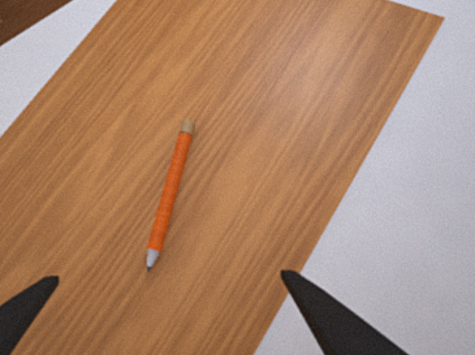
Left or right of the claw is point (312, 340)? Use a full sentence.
Point (312, 340) lies to the gripper's right.

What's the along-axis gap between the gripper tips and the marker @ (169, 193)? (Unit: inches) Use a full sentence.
Looking down the gripper's axis, the fingertips are behind the marker @ (169, 193) by 6.5 in.

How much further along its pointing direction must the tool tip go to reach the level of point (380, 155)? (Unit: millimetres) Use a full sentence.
The approach depth from the fingertips to point (380, 155) is about 158 mm.

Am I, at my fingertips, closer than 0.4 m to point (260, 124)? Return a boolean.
True

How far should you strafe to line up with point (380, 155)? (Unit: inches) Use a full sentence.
The sideways correction needed to align the end effector with point (380, 155) is 6.8 in to the right.

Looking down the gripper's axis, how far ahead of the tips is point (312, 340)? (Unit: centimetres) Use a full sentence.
In the pointing direction, the distance still to close between the jaws and point (312, 340) is 10.3 cm.

